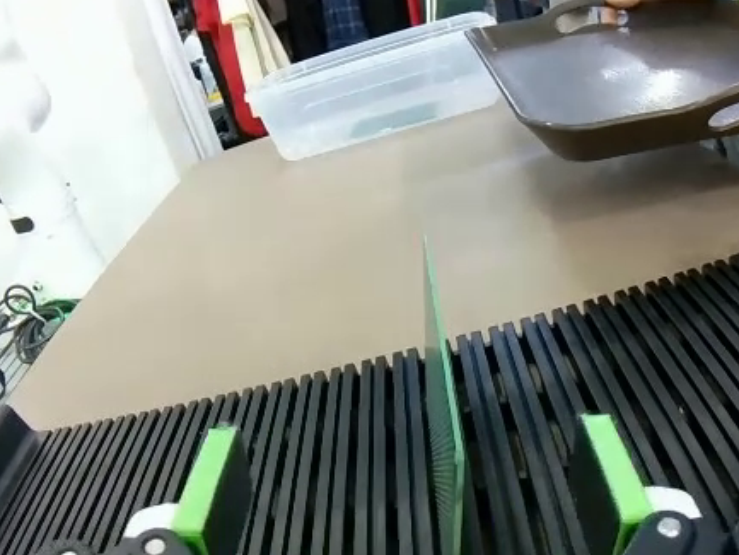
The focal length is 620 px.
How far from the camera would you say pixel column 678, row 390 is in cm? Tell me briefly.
Around 21.4cm.
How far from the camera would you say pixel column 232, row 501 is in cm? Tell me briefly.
Around 13.6cm.
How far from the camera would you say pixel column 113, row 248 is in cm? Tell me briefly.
Around 206.9cm.
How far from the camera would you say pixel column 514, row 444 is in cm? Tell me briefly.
Around 22.5cm.
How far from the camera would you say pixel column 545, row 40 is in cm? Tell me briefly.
Around 58.5cm.
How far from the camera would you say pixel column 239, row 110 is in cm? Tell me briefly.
Around 206.5cm.
